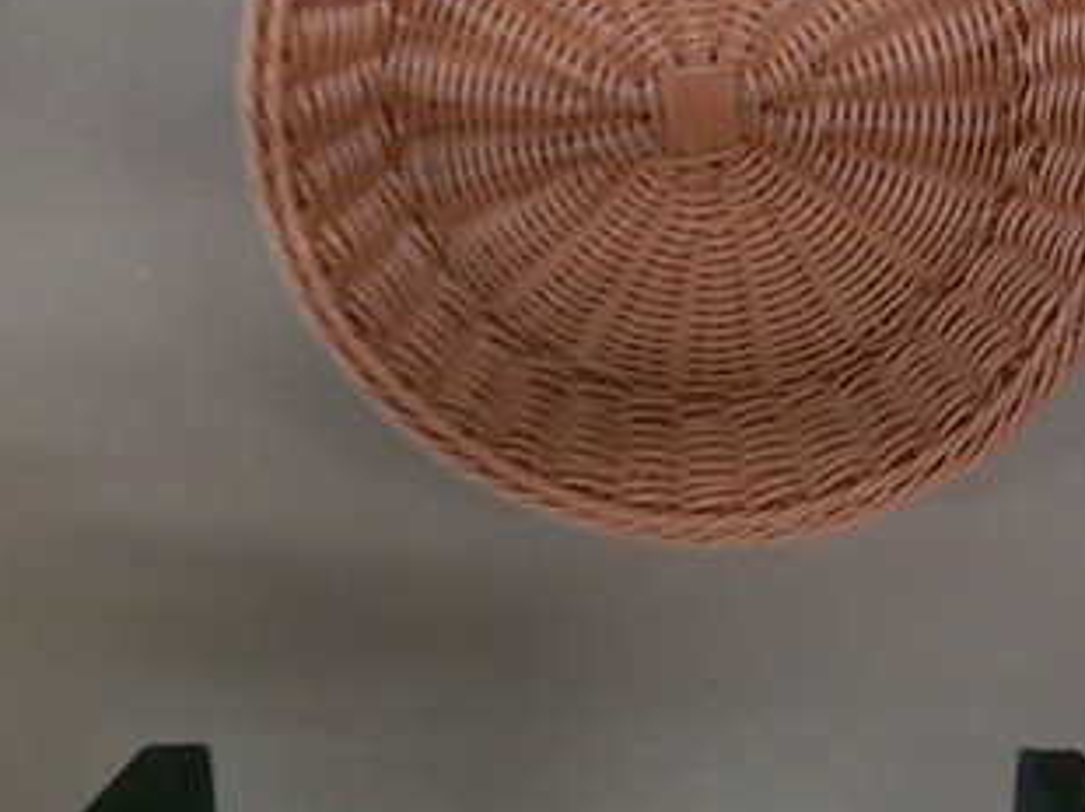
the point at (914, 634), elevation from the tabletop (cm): 0.0
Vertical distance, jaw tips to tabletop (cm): 34.3
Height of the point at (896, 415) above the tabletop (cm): 3.3
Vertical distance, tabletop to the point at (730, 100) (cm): 1.6
